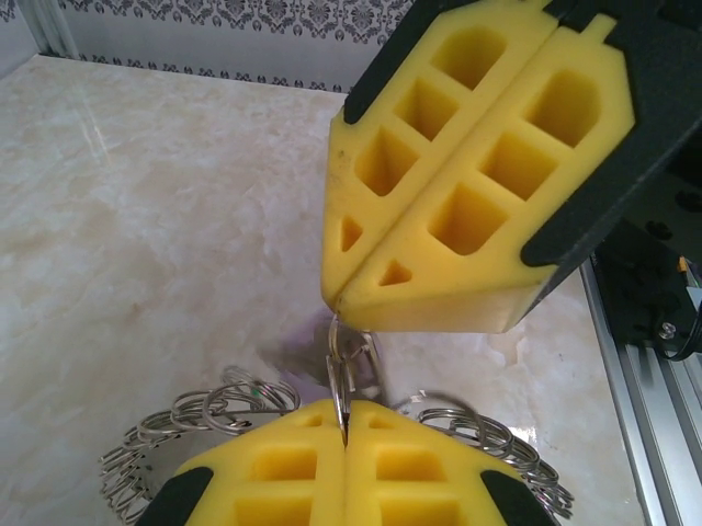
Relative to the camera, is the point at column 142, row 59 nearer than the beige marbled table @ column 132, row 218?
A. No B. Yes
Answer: A. No
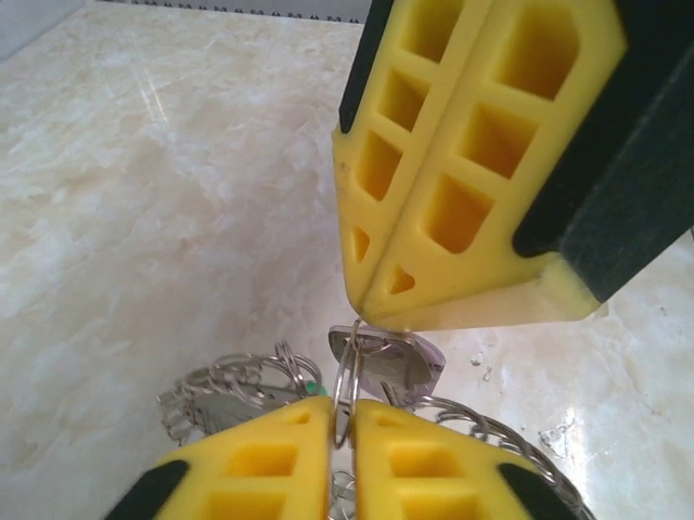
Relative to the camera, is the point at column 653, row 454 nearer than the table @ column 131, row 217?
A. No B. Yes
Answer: B. Yes
